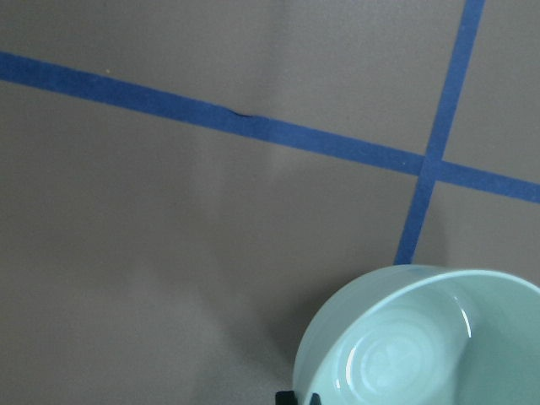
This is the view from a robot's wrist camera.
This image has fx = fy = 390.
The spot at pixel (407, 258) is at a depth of 0.192 meters.
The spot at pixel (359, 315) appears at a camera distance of 0.151 meters.
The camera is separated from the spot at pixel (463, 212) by 0.193 meters.
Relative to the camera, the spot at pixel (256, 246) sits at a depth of 0.174 meters.
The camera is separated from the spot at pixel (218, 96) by 0.157 meters.
